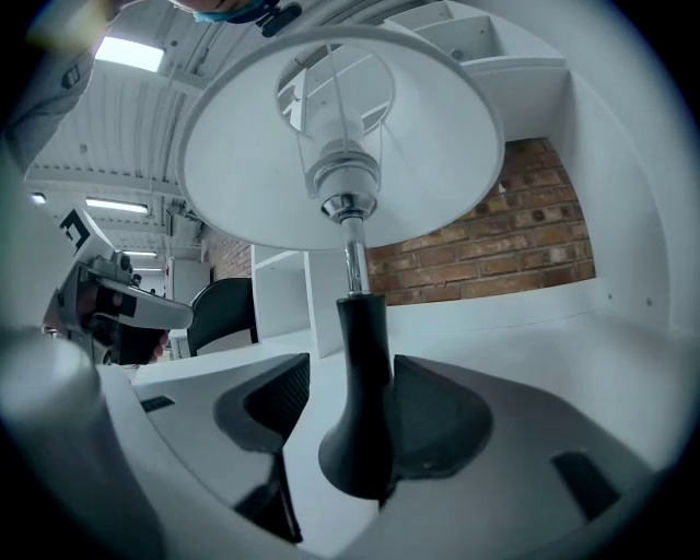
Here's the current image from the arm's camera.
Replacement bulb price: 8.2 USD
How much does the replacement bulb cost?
The replacement bulb costs 8.2 USD.
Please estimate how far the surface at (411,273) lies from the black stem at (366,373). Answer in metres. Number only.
0.478
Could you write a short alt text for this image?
A gripper's jaws close around a white-shaded table lamp in front of white shelves and a brick wall.
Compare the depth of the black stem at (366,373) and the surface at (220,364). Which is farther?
surface at (220,364)
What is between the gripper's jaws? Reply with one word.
Lamp
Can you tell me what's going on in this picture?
A fisheye wrist view shows a gripper around the dark base of an object with a white shade, with white shelving, a brick wall and part of a person in the background.
